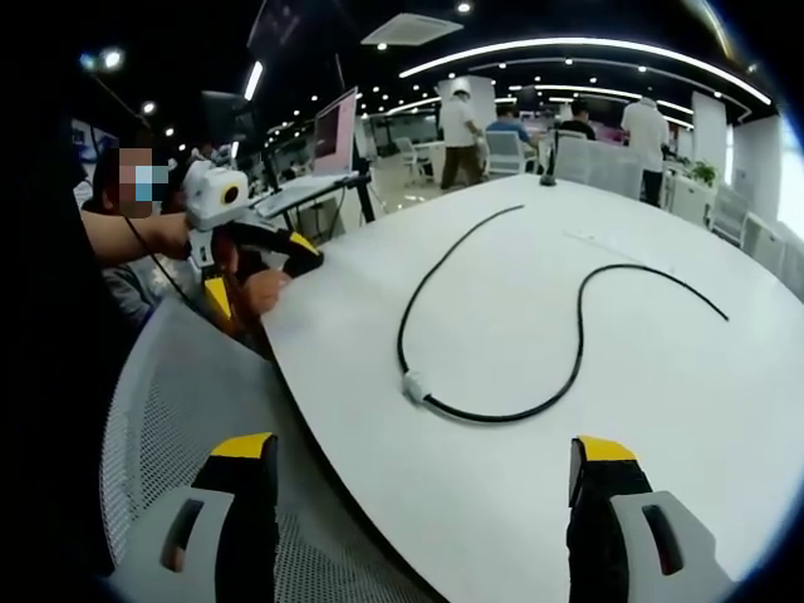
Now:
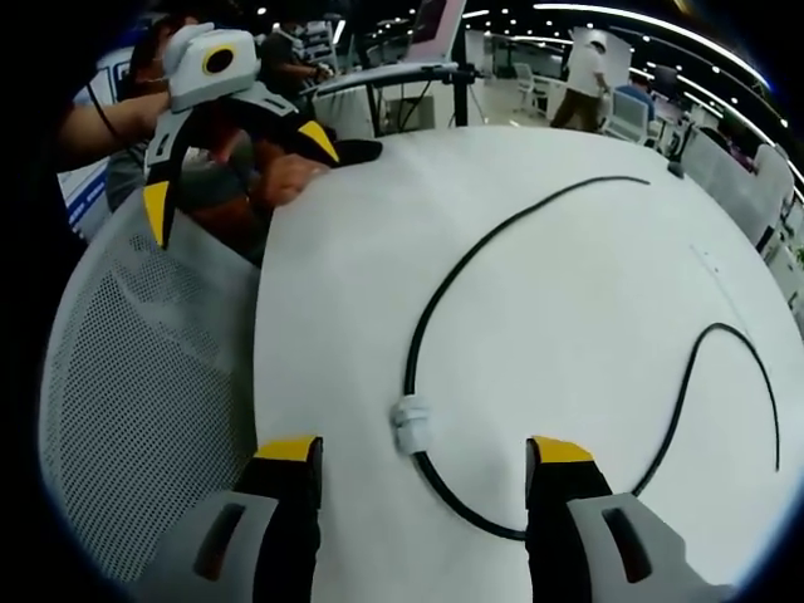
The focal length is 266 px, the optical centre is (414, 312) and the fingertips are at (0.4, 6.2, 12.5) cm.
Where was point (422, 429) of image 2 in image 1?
[423, 382]
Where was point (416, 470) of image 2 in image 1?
[430, 410]
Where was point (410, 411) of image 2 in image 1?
[411, 376]
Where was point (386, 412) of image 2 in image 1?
[397, 390]
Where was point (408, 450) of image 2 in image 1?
[420, 398]
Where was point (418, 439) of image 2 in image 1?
[423, 388]
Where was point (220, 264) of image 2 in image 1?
[240, 356]
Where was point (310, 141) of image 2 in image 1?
[301, 247]
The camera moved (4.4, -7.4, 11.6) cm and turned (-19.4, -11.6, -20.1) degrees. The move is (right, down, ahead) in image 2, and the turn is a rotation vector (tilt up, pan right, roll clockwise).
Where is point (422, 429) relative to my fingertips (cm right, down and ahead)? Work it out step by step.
Same point in image 1: (423, 382)
Lens distortion: small
Without the rotation = (423, 382) rotated by (19.4, 11.6, 20.1) degrees = (467, 301)
Parallax in y = 301 − 429 = -128 px
Pixels from centre = 301 − 312 = -11 px
Depth = (focal length × move down − pixels from centre × move ahead) ÷ parallax = (266 × (-7.4) − (-11) × 11.6) ÷ (-128) = (-1968.4 − (-127.6)) ÷ (-128) = -1840.8 ÷ (-128) = 14.4 cm
Right of the camera ≈ 0.5 cm
Down from the camera ≈ 6.8 cm
Offset = (right, down, depth) − fingertips = (0.5, 6.8, 14.4) − (0.4, 6.2, 12.5) = (0.1, 0.6, 1.9) cm
Would closing now pinch that exact spot? no
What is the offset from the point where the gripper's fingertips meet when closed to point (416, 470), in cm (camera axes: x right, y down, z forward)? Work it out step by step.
Same point in image 1: (430, 410)
Lens distortion: too large to triangulate
Depth by eye ≈ 13.6 cm
Right of the camera ≈ 0.1 cm
Down from the camera ≈ 9.3 cm
Offset = (right, down, depth) − fingertips = (0.1, 9.3, 13.6) − (0.4, 6.2, 12.5) = (-0.3, 3.1, 1.1) cm
Would closing now pinch that exact spot? no
